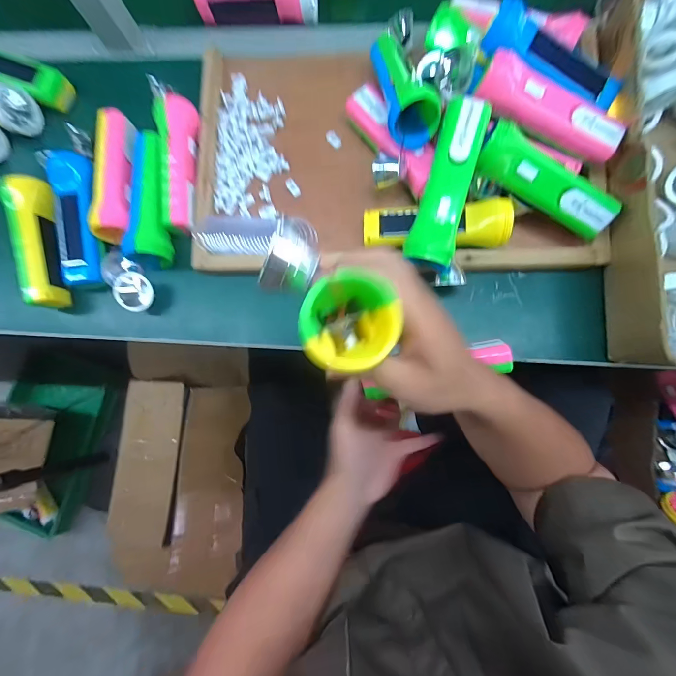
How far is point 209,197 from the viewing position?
40.2cm

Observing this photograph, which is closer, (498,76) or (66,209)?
(498,76)

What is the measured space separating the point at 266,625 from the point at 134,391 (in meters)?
0.715

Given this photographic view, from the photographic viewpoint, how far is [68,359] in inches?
42.00

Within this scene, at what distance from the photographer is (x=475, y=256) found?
14.63 inches

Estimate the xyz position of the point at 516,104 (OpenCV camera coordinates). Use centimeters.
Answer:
(18.3, -23.9, 33.0)

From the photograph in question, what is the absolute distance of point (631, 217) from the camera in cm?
32.2

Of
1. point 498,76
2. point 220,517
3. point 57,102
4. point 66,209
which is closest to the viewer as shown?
point 498,76

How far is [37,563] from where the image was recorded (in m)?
1.019

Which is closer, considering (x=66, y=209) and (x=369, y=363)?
(x=369, y=363)

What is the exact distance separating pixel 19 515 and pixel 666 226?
166.0 centimetres

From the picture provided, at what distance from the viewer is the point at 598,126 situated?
326 mm

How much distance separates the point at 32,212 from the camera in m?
0.390

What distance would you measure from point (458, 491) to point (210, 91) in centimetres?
63.0

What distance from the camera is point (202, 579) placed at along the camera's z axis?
2.370ft

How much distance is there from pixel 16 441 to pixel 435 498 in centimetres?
104.3

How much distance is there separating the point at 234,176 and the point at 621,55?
44.6 cm

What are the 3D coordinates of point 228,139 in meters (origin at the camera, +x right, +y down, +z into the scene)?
(-0.141, -0.254, 0.413)

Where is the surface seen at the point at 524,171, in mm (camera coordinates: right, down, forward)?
(187, -167, 324)

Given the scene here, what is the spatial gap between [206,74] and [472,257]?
0.410 meters

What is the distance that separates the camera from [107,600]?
3.416 ft

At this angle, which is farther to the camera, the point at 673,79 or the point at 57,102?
the point at 57,102

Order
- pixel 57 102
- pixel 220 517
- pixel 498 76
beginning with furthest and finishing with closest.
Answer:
pixel 220 517
pixel 57 102
pixel 498 76
